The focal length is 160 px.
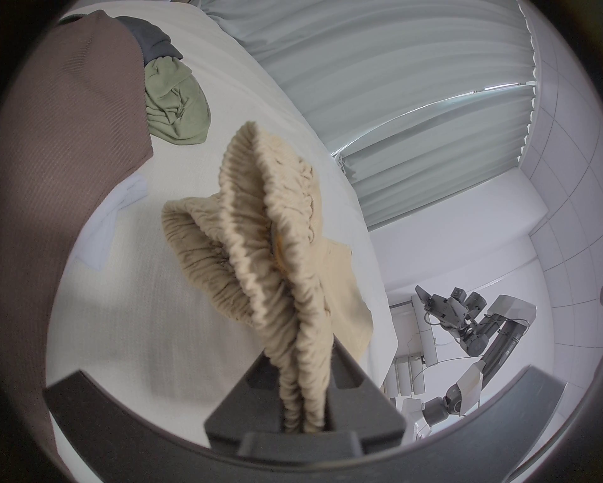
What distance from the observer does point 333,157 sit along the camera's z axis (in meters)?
1.274

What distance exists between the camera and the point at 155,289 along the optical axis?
0.094 meters

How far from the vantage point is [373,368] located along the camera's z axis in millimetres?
398

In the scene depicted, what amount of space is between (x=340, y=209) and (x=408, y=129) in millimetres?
1096

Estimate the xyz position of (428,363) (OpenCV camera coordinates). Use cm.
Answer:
(169.1, 162.2, 149.7)

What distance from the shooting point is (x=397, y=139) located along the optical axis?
1084 millimetres

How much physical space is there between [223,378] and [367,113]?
1418 mm

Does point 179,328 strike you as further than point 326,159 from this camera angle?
No

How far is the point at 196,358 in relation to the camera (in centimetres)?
9.8

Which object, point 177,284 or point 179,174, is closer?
point 177,284

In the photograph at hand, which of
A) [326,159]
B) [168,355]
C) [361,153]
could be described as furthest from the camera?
[361,153]

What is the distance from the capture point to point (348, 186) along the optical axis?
50.55 inches

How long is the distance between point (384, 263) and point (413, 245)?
0.453 metres

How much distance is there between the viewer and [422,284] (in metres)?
1.960

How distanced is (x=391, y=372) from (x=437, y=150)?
2732 mm

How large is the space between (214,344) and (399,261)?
226.9 centimetres

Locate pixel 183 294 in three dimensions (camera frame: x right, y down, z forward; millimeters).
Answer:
(-96, 43, 112)

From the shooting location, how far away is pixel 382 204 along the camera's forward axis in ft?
5.882

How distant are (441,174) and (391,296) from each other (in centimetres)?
183.1

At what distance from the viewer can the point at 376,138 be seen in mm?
1104

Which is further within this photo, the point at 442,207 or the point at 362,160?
the point at 442,207

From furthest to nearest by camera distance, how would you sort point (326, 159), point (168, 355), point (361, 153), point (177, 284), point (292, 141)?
point (361, 153) > point (326, 159) > point (292, 141) > point (177, 284) > point (168, 355)

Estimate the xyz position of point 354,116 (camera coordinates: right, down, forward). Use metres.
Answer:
(0.378, -0.891, 0.956)
